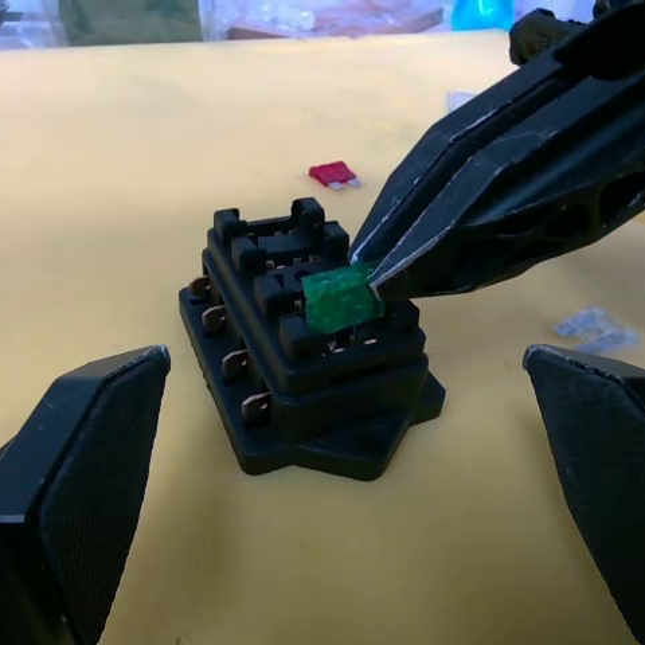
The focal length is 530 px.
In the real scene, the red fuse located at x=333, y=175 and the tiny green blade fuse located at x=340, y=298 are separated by 0.15m, point to point.
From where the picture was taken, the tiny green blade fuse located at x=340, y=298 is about 0.10m away.
